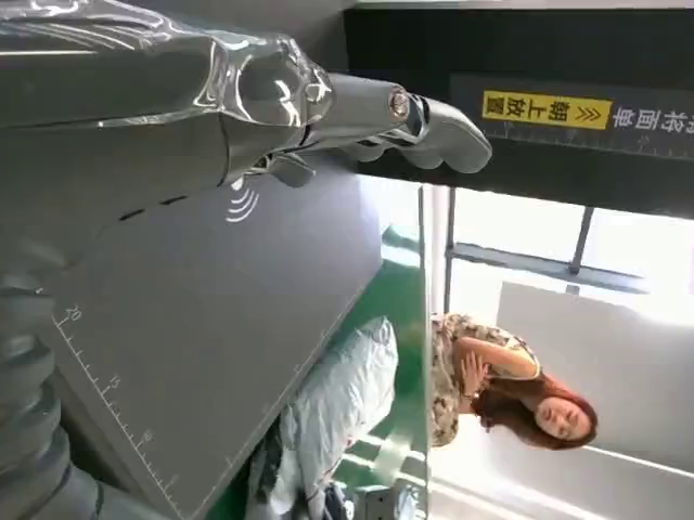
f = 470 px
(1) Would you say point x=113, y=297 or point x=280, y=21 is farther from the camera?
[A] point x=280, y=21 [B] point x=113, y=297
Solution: [A] point x=280, y=21
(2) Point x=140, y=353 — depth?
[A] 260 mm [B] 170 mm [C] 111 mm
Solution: [A] 260 mm
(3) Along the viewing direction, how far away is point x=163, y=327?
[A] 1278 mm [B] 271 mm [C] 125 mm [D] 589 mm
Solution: [B] 271 mm
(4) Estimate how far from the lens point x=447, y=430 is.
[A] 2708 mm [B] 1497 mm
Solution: [B] 1497 mm
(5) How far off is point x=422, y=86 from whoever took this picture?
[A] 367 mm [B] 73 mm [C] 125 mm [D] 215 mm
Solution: [A] 367 mm
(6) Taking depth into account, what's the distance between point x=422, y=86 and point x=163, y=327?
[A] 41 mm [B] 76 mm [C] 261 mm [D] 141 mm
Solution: [C] 261 mm
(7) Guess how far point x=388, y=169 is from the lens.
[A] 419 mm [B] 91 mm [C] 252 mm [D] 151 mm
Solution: [A] 419 mm
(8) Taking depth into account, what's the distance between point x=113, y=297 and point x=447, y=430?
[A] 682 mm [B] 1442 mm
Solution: [B] 1442 mm
